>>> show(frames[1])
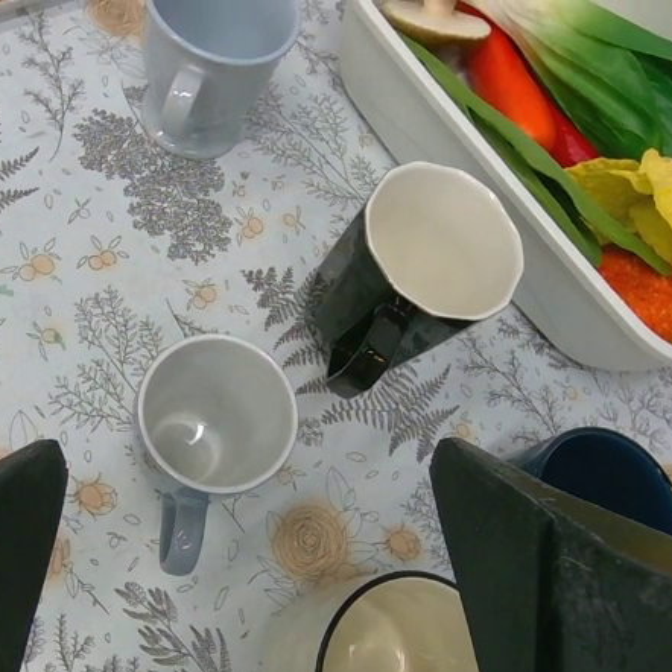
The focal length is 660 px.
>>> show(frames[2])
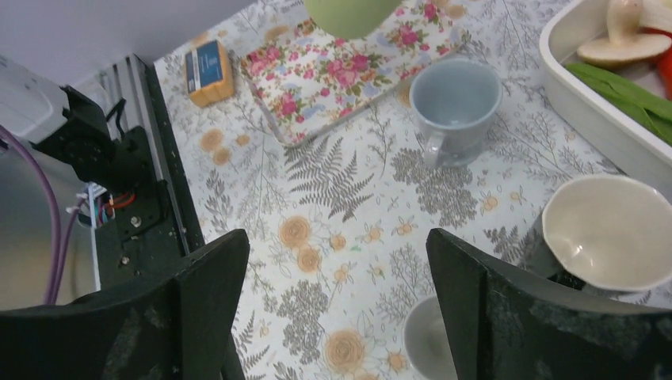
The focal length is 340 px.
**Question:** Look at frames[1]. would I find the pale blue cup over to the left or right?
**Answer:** Left

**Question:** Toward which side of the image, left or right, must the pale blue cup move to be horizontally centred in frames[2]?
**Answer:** Left

